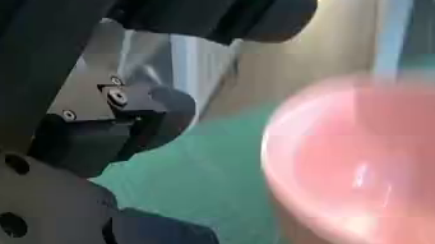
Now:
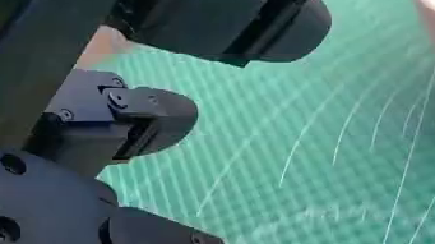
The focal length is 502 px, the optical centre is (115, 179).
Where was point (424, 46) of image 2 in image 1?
[265, 226]
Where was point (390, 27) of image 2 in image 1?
[238, 203]
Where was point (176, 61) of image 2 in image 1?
hidden
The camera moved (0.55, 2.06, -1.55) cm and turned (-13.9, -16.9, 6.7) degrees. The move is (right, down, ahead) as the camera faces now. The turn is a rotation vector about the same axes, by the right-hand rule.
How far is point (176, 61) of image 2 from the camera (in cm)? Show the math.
Match in image 1: hidden, so can't triangulate
Depth by eye ≈ 45.8 cm
